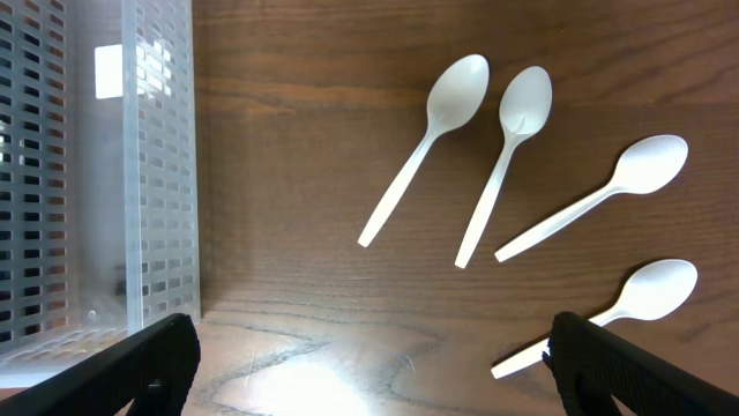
Is the point at [202, 240] in excess of 20 cm from the lens?
A: No B: Yes
B
From this vantage point, how far off is the point at [689, 283]?
A: 95.5 cm B: 62.8 cm C: 27.2 cm D: 41.4 cm
C
How far off is the point at [155, 284] from whoever took this picture?
A: 6.5 cm B: 12.1 cm C: 22.6 cm D: 42.3 cm
C
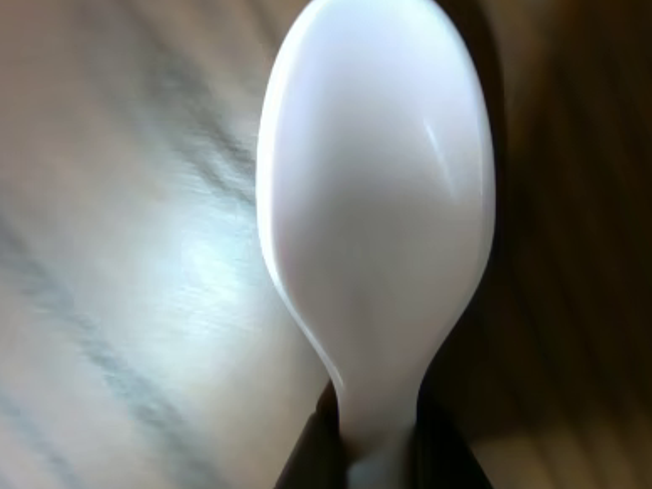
Is the point at [617, 152] in excess of 20 cm from the lens?
A: Yes B: No
B
From this vantage point, how far off is the point at [316, 130]?
A: 36.0 cm B: 7.6 cm C: 78.4 cm D: 16.5 cm
B
How far off is the point at [372, 63] from whoever took this picture?
A: 7.2 cm B: 4.0 cm
A
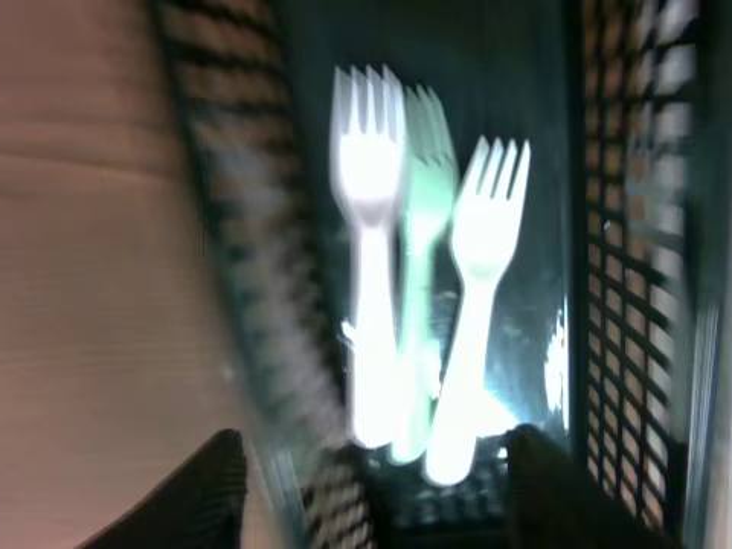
Is the point at [334, 95] in excess of 9 cm from the lens?
A: Yes B: No
A
From this vantage point, how far off is the point at [464, 214]?
A: 10.2 cm B: 18.8 cm
B
How far off is the point at [372, 258] from whoever took this picture?
A: 33.6 cm B: 20.0 cm
B
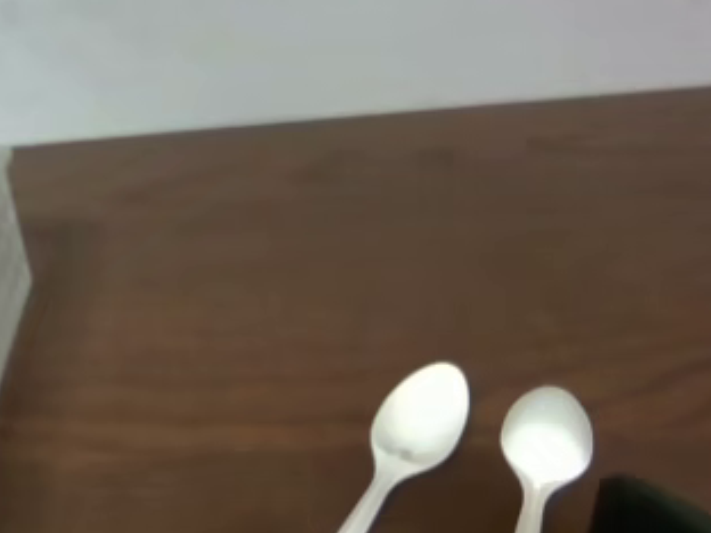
Is the point at [178, 62] in excess of 130 cm from the lens?
A: Yes B: No
B
From this vantage point, how far off is the point at [192, 472]?
A: 61.0 cm B: 32.7 cm
B
How far off is the point at [33, 515] from whoever took this picture?
A: 30.7 cm B: 18.5 cm
A
